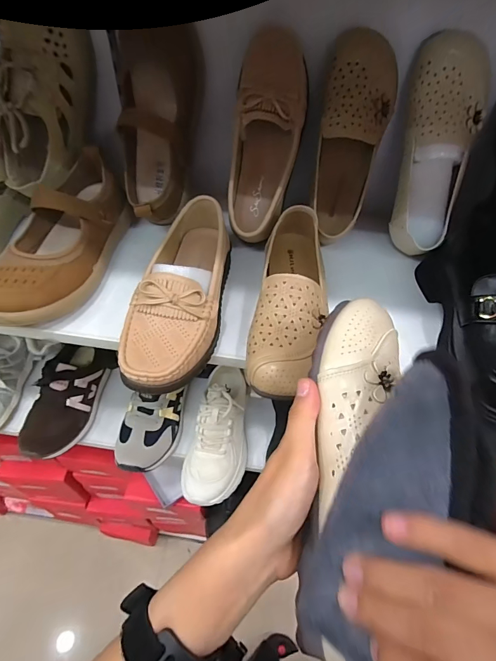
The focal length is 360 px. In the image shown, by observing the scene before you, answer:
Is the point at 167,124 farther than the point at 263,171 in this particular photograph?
No

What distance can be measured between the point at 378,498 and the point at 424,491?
2.2cm

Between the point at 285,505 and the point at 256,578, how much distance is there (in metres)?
0.047

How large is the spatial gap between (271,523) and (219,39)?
1.699 feet

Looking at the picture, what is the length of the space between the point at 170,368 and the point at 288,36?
372 millimetres

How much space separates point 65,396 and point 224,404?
274 mm

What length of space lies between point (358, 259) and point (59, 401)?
53.0 centimetres

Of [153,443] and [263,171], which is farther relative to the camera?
[153,443]

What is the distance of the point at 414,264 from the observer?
1.611 ft

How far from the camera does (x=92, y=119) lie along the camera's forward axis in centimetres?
48.1

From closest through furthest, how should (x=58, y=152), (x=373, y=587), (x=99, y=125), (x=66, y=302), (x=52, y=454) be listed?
(x=373, y=587), (x=66, y=302), (x=58, y=152), (x=99, y=125), (x=52, y=454)

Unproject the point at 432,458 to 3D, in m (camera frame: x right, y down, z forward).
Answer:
(0.087, 0.060, 0.170)

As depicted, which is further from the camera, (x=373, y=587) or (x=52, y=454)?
(x=52, y=454)

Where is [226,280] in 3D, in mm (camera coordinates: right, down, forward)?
(-26, -62, 450)

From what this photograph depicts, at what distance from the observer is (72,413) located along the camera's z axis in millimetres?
613

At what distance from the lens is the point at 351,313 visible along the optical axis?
259 millimetres

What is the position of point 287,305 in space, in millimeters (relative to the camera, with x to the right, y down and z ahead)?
(38, -24, 349)

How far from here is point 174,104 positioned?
0.427 m

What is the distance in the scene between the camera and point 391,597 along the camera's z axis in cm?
16.3

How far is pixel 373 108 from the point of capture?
1.334ft

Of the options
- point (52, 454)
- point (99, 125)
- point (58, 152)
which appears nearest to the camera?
point (58, 152)

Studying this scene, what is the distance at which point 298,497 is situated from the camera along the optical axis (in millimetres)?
209

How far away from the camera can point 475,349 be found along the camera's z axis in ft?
1.165
